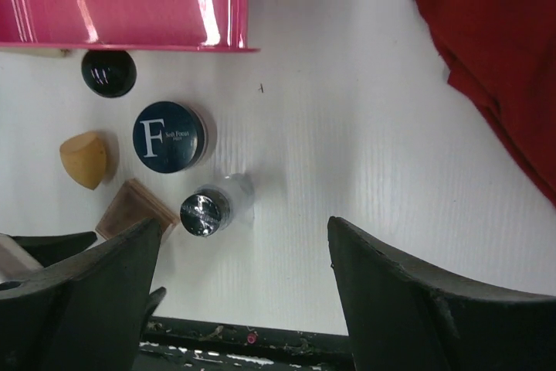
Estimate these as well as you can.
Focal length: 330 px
Between the bottle near column 220, row 200 and the red cloth near column 504, row 39, which object is the farther one from the gripper's fingertips?
red cloth
Is the end effector positioned to the left of the pink plastic drawer near column 165, row 25?
No
Looking from the pink plastic drawer near column 165, row 25 in the image, is the bottle near column 220, row 200 up or down?
down
